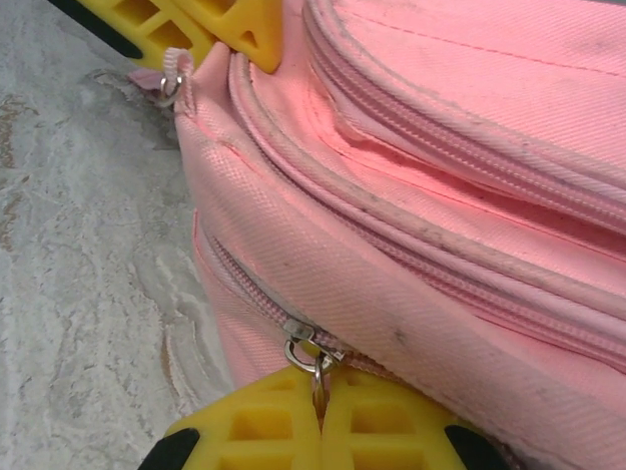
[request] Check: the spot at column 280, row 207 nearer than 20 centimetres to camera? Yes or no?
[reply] yes
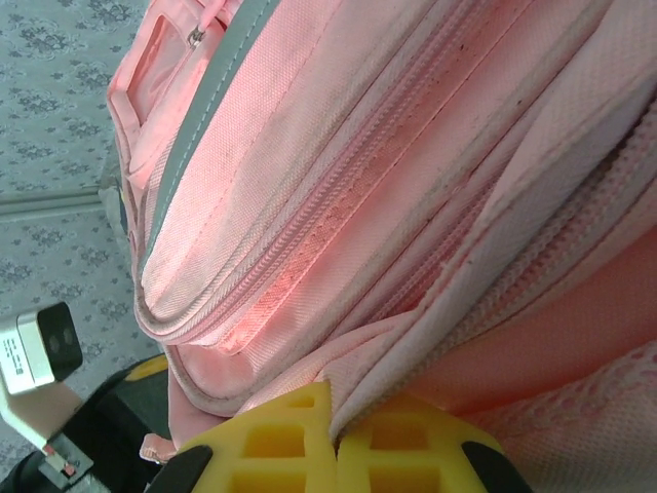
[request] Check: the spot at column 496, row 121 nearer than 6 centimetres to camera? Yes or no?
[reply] no
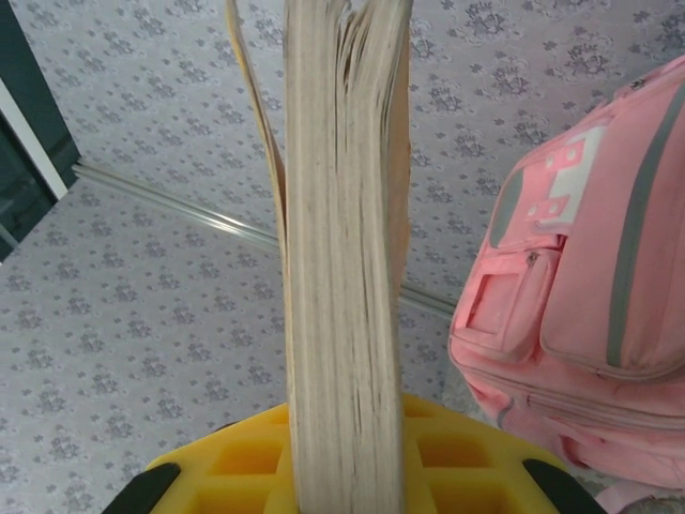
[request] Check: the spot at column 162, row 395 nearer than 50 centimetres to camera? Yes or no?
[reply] no
